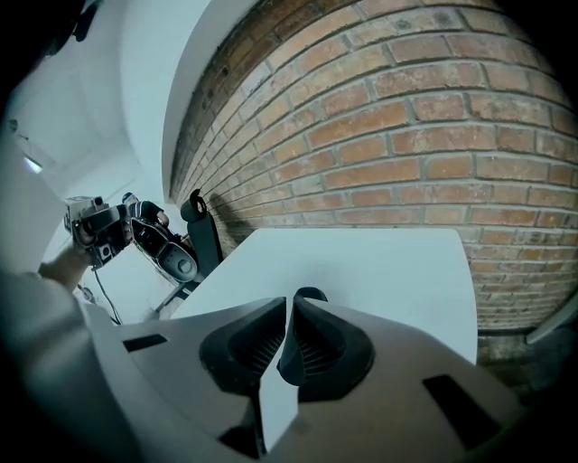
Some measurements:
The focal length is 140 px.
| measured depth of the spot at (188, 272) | 51.2 inches |
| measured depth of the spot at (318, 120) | 10.4 inches |
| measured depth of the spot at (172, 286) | 55.5 inches |
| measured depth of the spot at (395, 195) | 10.8 inches |
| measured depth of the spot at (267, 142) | 14.8 inches |
